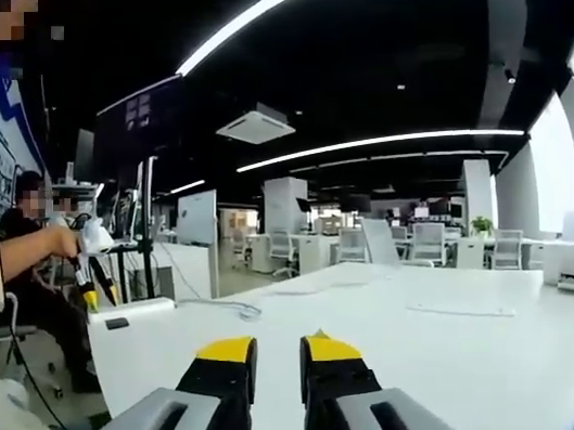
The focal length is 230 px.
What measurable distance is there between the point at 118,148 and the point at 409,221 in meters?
5.24

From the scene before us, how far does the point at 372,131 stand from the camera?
3.83 meters

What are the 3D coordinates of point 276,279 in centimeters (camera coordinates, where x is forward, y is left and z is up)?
(379.0, 18.2, -110.8)

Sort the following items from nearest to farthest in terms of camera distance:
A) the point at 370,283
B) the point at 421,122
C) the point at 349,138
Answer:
the point at 370,283 < the point at 421,122 < the point at 349,138

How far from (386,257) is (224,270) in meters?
3.82

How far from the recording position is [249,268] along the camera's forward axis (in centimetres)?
480.1

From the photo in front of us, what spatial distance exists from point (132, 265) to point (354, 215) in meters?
4.09

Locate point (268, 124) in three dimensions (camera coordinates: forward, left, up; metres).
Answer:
(3.229, 0.264, 1.368)

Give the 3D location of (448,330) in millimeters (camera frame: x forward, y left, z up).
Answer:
(310, -310, -210)

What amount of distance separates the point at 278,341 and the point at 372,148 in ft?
16.12

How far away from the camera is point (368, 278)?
2.611 feet

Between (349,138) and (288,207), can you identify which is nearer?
(349,138)

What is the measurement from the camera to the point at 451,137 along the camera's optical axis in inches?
137.65

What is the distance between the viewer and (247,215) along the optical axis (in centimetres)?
507.3

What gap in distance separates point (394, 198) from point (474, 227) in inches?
90.50

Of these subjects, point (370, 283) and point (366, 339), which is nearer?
point (366, 339)

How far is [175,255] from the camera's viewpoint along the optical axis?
1.80 metres

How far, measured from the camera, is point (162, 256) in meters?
1.75

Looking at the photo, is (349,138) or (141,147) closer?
(141,147)

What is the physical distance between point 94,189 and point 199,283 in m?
3.36

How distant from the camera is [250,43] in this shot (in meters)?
1.81

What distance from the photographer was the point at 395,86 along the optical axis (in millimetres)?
2339

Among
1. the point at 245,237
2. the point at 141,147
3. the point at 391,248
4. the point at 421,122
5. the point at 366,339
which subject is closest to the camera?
the point at 366,339
